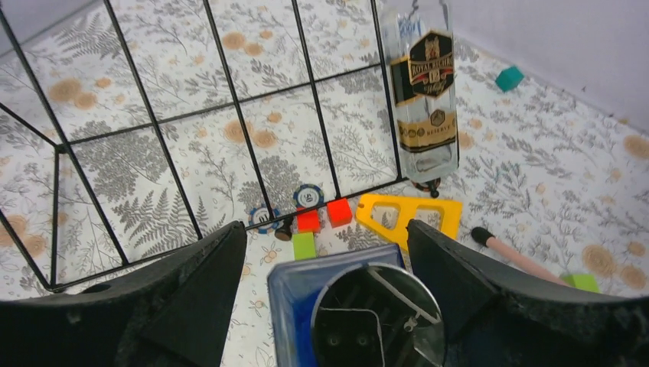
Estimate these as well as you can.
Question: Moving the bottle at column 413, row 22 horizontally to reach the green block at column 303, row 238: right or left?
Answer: left

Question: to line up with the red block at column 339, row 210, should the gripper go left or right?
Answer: right

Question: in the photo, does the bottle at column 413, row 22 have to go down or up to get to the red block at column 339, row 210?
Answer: down

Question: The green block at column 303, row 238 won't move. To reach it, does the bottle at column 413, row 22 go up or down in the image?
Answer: down

